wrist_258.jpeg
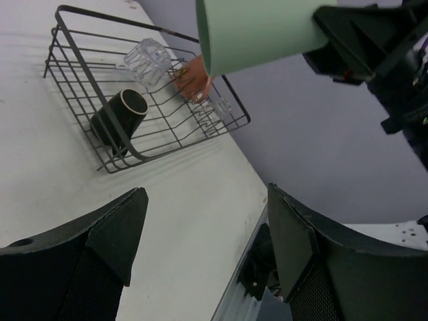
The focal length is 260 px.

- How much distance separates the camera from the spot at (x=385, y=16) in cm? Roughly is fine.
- 25 cm
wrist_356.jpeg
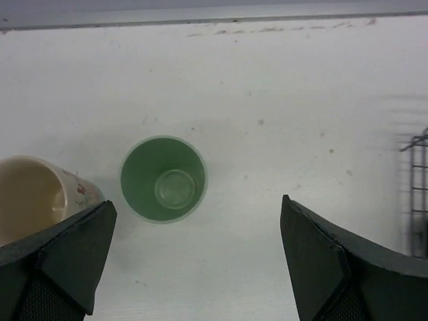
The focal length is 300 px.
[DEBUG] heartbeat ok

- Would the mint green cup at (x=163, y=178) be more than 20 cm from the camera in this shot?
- yep
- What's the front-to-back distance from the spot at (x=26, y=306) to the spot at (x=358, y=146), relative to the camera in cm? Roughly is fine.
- 35 cm
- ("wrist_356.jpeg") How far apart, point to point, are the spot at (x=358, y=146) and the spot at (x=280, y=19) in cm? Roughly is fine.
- 22 cm
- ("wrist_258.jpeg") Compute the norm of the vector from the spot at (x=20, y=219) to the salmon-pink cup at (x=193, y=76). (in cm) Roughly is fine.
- 45 cm
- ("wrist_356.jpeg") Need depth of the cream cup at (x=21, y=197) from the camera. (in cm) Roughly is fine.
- 32 cm
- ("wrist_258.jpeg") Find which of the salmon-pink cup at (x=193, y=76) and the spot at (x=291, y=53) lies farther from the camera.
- the salmon-pink cup at (x=193, y=76)
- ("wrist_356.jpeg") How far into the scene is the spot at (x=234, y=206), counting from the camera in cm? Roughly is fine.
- 41 cm
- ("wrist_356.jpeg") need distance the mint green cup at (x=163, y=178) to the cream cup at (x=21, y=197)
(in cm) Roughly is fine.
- 17 cm
